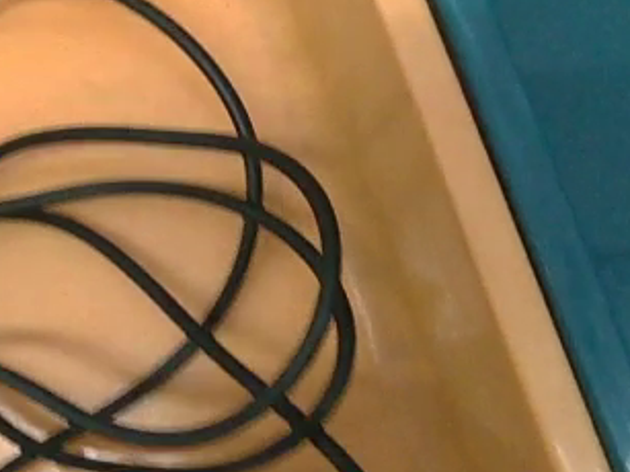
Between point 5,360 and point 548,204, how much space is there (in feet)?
0.369

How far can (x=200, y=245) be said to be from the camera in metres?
0.158

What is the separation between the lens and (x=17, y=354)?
15.8 centimetres

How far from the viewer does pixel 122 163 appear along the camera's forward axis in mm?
162

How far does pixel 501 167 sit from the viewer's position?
0.096 metres

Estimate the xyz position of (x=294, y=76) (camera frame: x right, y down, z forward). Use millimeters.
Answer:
(-4, -31, 158)

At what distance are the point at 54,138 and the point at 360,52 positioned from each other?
0.073m

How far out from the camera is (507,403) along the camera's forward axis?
0.336 feet

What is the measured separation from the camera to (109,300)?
0.159m

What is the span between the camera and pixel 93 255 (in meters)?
0.160

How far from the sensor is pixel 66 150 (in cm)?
16.3

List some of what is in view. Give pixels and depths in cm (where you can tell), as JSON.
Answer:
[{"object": "yellow tray", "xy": [421, 142], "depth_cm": 10.2}, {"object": "teal tray", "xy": [626, 40], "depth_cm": 15.9}, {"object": "black cable", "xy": [134, 132]}]

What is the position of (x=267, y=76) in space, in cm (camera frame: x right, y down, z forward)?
(-1.0, -3.2, 16.0)

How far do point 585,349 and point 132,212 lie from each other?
9.6 cm

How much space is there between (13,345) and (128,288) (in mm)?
27

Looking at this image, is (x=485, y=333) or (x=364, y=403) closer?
(x=485, y=333)

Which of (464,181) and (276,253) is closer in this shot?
(464,181)
